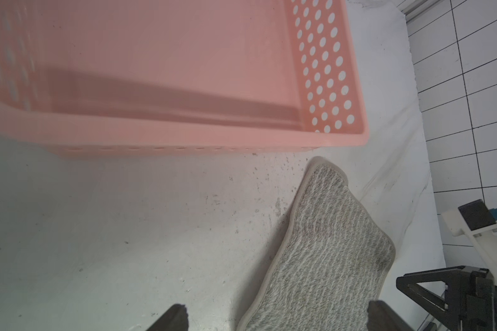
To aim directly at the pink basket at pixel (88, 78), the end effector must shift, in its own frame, up.
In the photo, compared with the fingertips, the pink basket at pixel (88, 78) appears higher.
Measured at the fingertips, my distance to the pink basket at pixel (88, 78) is 0.183m.
